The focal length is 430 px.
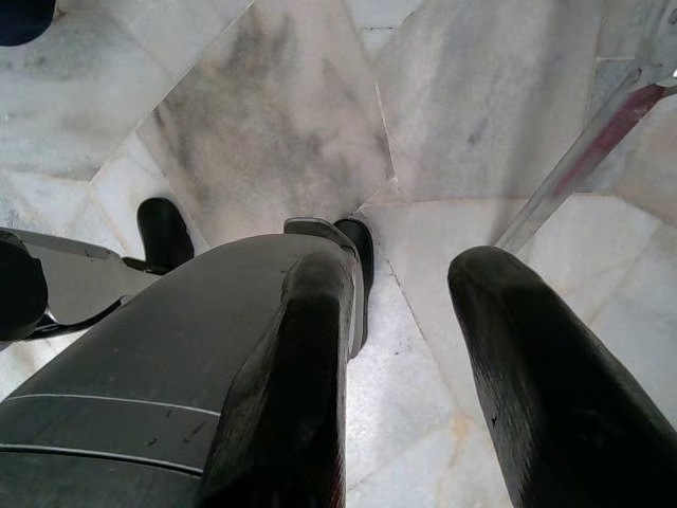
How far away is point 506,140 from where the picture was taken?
567mm

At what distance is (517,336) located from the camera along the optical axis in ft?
0.222

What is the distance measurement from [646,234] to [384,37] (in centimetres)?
43.9

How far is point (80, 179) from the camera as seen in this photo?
2.122ft

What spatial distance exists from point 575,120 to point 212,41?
502 millimetres

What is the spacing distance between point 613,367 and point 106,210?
2.334ft

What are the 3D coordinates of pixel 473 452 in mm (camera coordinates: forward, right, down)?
(636, 202, 300)

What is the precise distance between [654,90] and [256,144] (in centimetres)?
46.1

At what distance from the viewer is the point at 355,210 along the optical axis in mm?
605

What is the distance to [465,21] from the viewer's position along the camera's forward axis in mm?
551

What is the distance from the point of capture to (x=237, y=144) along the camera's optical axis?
23.96 inches

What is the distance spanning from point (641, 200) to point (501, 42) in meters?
0.279

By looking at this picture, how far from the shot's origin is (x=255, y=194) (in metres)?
0.617

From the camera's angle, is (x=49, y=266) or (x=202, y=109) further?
(x=202, y=109)

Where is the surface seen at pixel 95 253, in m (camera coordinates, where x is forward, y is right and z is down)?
(0.407, -0.232, 0.001)

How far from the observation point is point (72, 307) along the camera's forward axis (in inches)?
14.20

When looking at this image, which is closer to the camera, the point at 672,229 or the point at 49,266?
the point at 49,266

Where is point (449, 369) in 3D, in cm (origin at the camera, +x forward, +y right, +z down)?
(62.3, 16.2, 17.2)

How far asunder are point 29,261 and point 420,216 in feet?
1.467

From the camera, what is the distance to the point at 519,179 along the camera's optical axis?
57.3 centimetres
